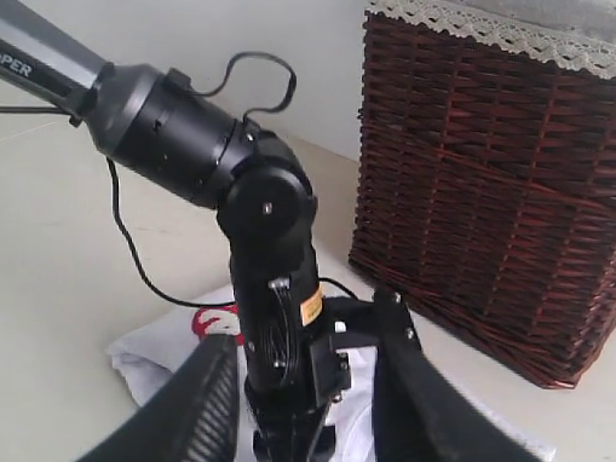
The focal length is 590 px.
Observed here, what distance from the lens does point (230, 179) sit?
345 millimetres

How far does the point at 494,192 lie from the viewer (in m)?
0.54

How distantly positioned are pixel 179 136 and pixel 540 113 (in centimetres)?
30.1

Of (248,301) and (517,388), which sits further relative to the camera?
(517,388)

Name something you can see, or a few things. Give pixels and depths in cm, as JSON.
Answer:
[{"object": "shirt", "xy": [150, 362], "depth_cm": 58.8}]

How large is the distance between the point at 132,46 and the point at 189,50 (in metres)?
0.17

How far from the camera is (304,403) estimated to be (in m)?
0.38

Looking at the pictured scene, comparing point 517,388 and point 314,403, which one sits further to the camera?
point 517,388

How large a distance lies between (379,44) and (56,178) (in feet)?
1.70

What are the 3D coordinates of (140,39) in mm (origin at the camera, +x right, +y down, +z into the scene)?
(-324, -372, 1148)

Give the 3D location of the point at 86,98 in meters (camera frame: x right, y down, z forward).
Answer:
(-0.123, -0.073, 0.329)

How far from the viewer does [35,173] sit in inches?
33.53

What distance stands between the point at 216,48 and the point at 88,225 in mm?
429

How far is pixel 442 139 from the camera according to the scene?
1.816 feet

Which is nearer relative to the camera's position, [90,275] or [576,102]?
[576,102]

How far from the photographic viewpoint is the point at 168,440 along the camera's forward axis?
78mm

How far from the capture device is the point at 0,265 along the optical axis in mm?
687

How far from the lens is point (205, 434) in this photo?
0.09m
